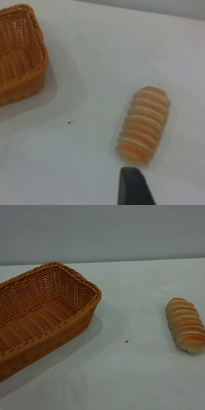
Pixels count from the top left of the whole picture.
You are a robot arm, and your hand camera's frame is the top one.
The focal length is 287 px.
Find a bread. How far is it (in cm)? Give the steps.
Pixel: (143, 126)
Edge pixels: (124, 119), (162, 132)
Apparent size = sqrt((162 - 124)^2 + (132 - 119)^2) = 40 px
Physical size ≈ 6.4 cm
Depth = focal length * physical size / apparent size = 287 * 6.4 / 40 = 45.9 cm
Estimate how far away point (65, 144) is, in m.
0.515
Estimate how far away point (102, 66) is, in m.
0.599
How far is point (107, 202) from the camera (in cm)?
44.8
